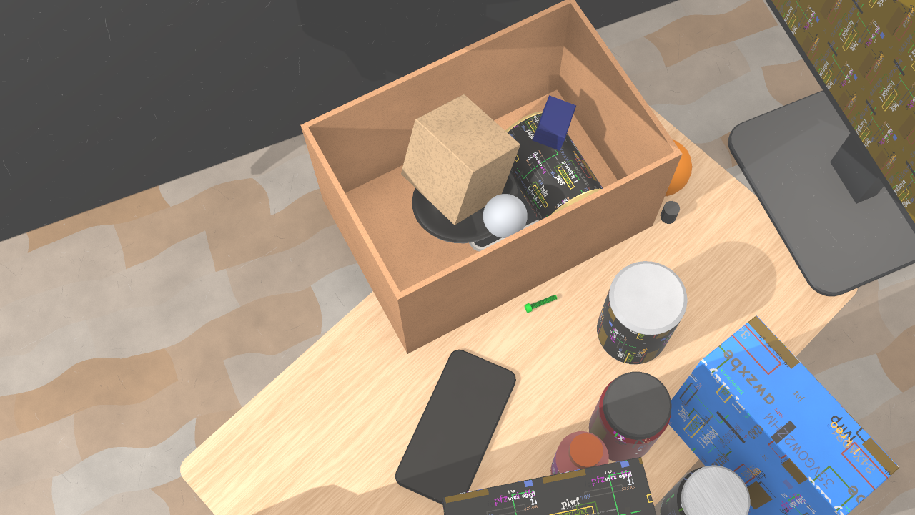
The estimated depth of the box at pixel (776, 428) from the camera is eighty-six centimetres.
The estimated depth of the cap at pixel (670, 212) from the camera is one hundred thirteen centimetres.
The estimated depth of pixel (753, 57) from the camera is one hundred twenty-two centimetres.
The estimated depth of pixel (467, 236) from the camera is one hundred seven centimetres.
The estimated depth of the jar at pixel (631, 415) from the camera is ninety-five centimetres.
